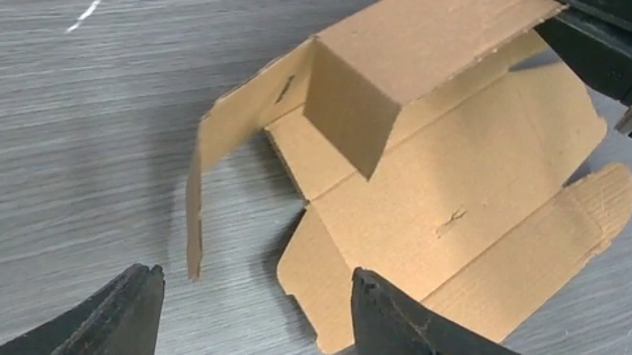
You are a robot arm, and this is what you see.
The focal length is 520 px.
| gap fingertips the paper box seen at (430,155) (mm) | 210 |
